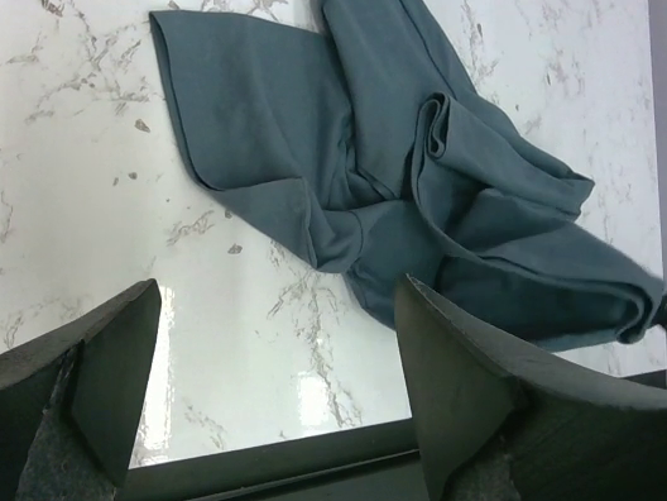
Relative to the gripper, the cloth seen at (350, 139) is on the right.
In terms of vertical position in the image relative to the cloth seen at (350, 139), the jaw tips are further down.
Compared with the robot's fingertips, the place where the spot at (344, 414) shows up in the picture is lower.
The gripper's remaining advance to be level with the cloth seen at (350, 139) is 225 millimetres.
